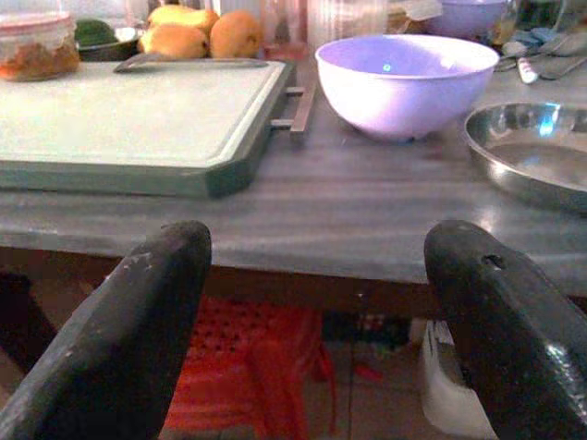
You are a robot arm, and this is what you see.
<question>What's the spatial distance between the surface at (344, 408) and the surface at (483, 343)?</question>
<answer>~83.8 centimeters</answer>
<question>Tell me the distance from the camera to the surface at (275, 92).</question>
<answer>~35.5 centimeters</answer>
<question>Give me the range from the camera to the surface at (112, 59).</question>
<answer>~51.5 centimeters</answer>
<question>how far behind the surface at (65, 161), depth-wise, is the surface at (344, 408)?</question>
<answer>~55.4 centimeters</answer>
